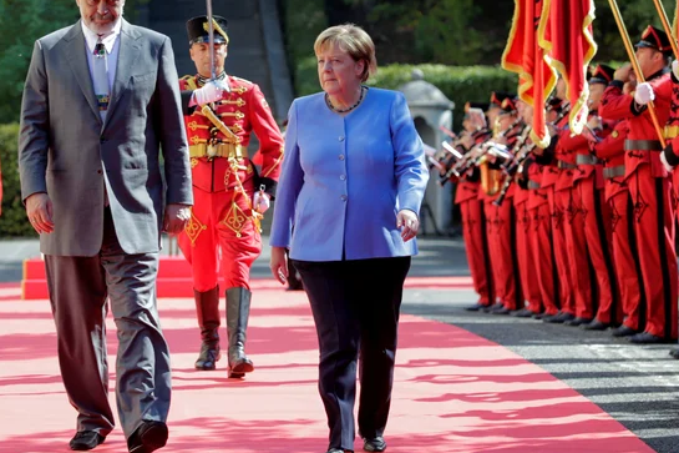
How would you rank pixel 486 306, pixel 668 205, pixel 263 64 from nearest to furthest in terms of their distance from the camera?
pixel 668 205 → pixel 486 306 → pixel 263 64

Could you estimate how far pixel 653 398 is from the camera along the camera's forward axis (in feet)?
28.8

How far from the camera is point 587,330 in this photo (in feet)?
44.0

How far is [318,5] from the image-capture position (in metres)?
39.8

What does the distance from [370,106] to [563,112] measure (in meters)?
7.51

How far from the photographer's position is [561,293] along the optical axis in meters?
15.1

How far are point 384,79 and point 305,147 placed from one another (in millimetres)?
24657

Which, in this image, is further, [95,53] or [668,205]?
[668,205]

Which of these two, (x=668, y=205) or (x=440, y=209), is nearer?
(x=668, y=205)

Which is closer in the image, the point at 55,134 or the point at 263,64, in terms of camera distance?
the point at 55,134

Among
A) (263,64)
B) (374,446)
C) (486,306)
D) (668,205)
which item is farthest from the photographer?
(263,64)

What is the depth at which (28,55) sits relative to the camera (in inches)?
1316

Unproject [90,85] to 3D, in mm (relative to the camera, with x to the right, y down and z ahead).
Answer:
(-1110, -627, 7144)

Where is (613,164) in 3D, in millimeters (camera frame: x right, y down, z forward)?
(2189, -497, 12771)

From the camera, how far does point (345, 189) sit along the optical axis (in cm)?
699

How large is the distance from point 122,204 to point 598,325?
7026 millimetres

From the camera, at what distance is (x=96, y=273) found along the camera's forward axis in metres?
7.32

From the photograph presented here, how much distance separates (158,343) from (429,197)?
23.9 meters

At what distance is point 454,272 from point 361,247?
1547cm

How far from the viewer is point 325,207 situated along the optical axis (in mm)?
6993

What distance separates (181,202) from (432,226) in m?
23.8

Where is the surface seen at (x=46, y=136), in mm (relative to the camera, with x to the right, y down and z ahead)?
(-1312, -402, 7191)

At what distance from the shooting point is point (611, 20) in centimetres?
3743
